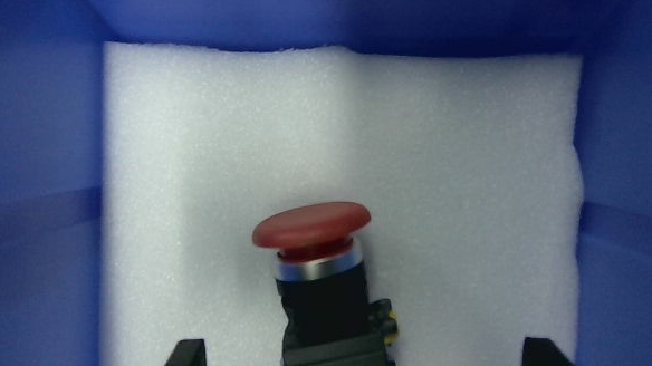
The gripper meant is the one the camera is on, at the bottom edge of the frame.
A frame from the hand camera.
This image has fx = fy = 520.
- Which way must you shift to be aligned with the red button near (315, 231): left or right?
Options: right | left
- left
